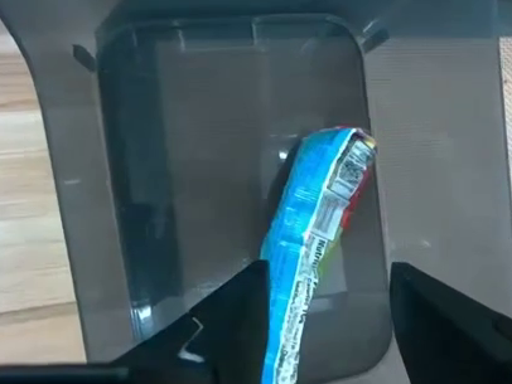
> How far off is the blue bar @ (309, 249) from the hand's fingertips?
Roughly 5.6 cm.
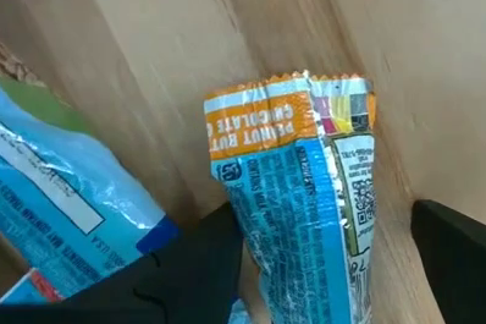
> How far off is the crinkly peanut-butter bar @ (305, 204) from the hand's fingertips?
Roughly 2.6 cm.
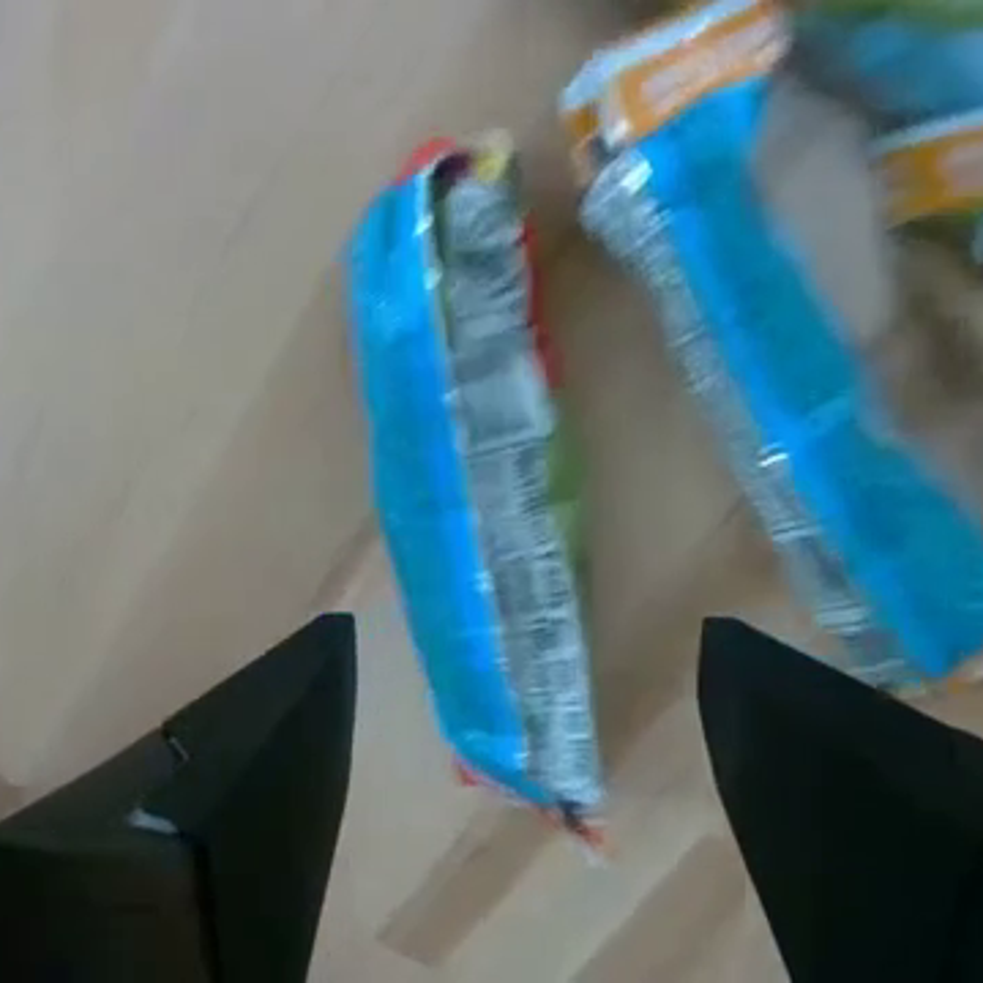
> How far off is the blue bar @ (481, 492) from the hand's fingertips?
Roughly 4.3 cm.
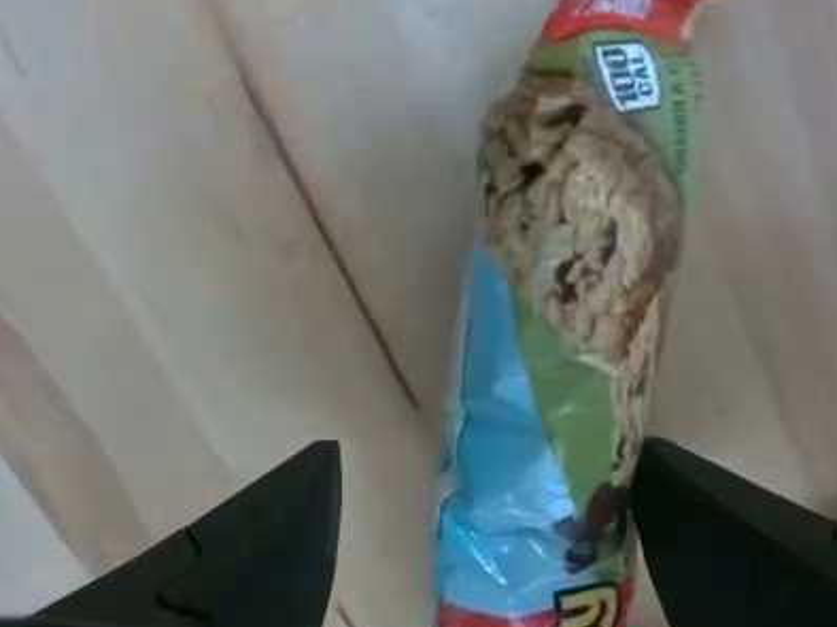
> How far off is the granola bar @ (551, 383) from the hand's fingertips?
Roughly 3.2 cm.
